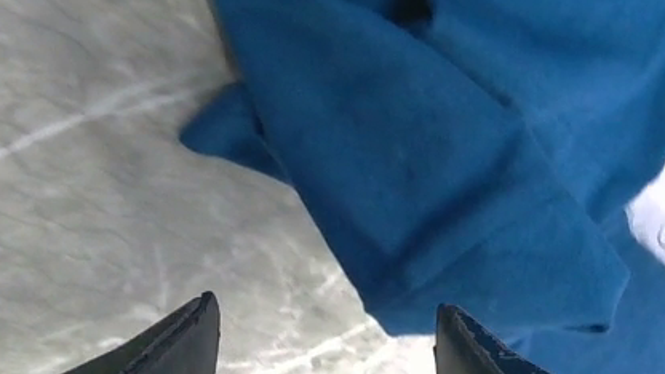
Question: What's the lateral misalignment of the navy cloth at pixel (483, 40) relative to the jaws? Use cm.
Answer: 4.4 cm right

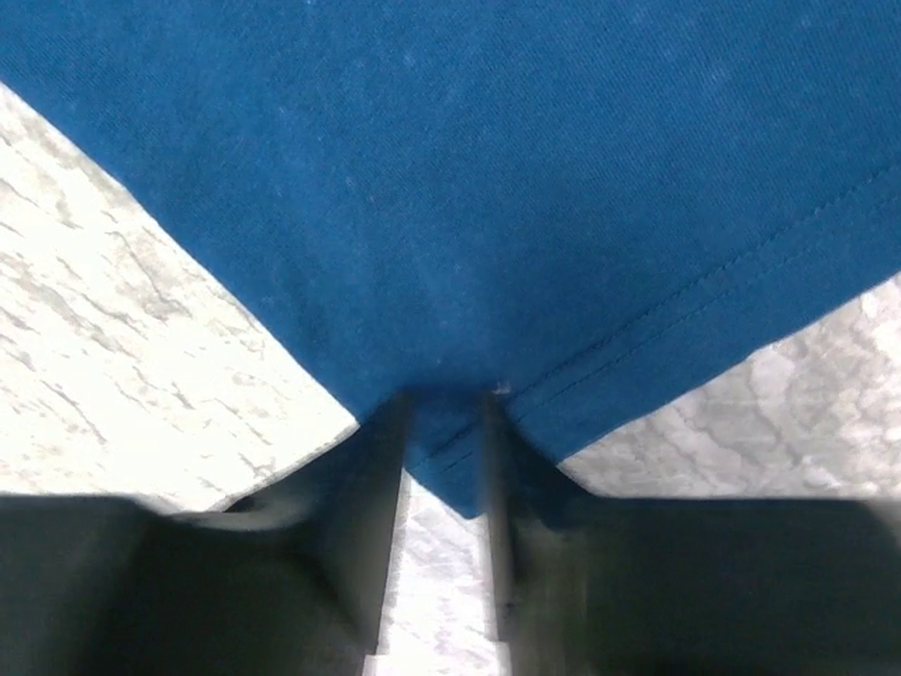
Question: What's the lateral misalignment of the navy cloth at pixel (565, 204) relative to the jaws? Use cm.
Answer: 2.7 cm right

